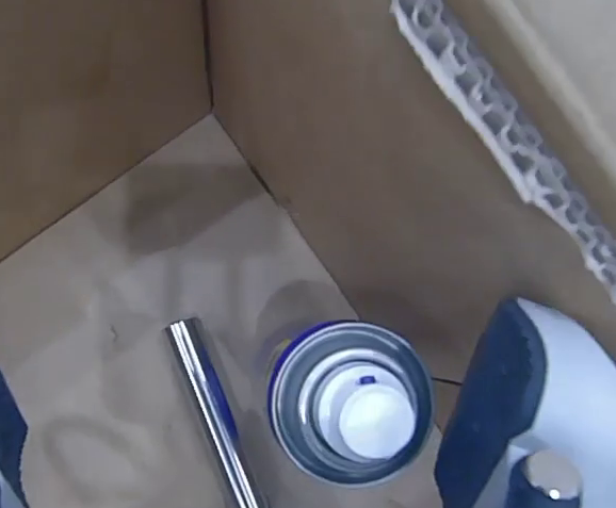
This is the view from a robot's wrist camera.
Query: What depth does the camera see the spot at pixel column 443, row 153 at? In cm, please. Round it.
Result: 11 cm
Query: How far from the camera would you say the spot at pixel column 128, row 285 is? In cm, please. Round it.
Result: 22 cm
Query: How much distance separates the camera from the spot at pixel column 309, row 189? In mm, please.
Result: 188 mm
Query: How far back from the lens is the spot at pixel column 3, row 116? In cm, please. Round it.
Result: 14 cm
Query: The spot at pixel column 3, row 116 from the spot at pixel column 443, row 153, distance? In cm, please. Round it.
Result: 12 cm
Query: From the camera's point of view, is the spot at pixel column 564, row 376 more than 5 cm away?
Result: Yes
